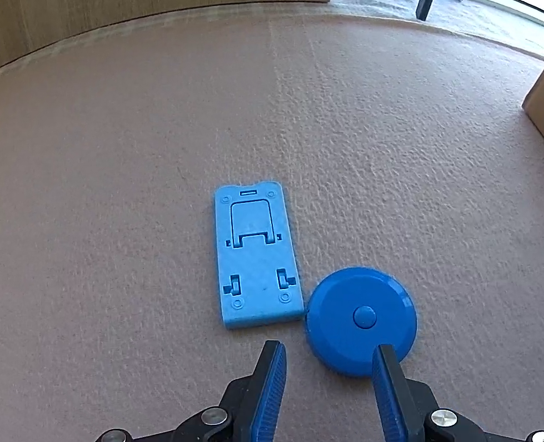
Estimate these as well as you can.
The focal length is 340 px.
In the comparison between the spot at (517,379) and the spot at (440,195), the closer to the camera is the spot at (517,379).
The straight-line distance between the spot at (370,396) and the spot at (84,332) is 0.141 meters.
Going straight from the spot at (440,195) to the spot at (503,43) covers 0.325 meters.
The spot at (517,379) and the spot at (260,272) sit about 0.144 meters from each other.
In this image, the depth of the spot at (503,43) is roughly 0.328 meters.
